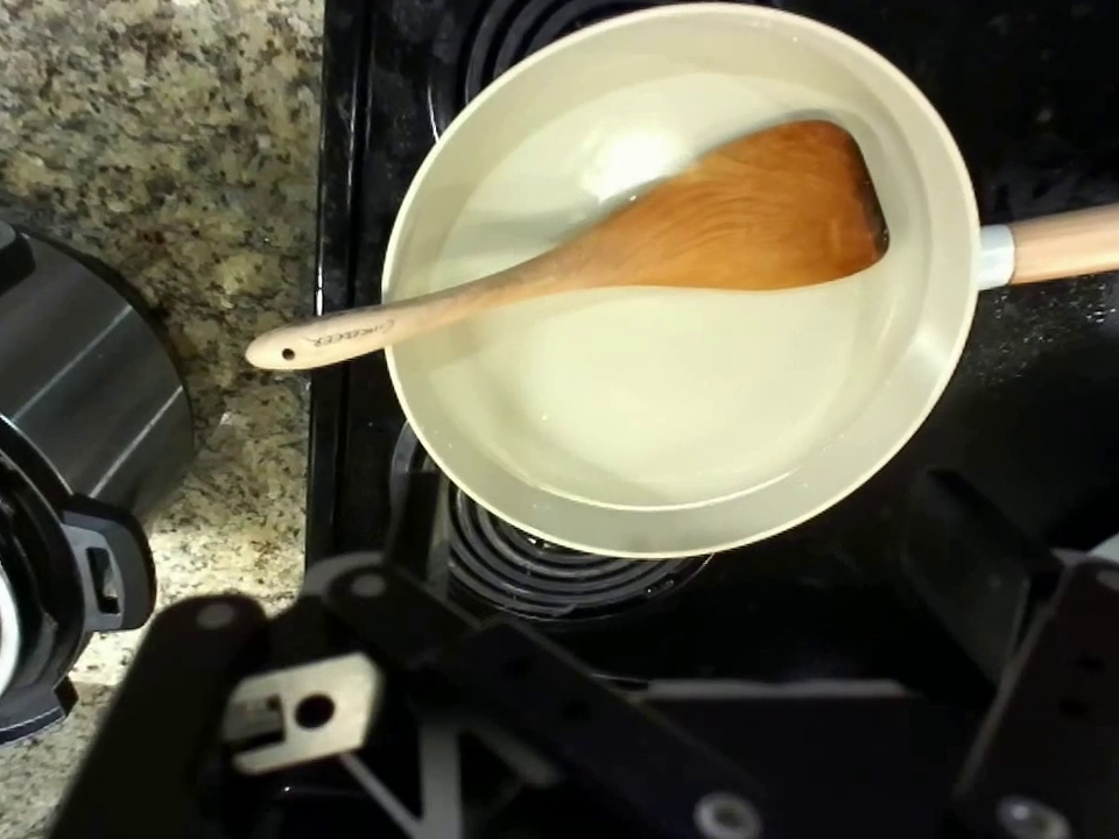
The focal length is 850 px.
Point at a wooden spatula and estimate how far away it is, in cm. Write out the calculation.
Location: (758, 223)
Edge pixels: (255, 340), (871, 186)
Size in pixels = √((871 - 255)² + (340 - 186)²) = 635 px
Actual size ≈ 30.5 cm
Depth = focal length · actual size / size in pixels = 850 · 30.5 / 635 = 40.8 cm
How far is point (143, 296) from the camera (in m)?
0.533
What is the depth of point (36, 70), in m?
0.466
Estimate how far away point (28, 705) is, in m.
0.449
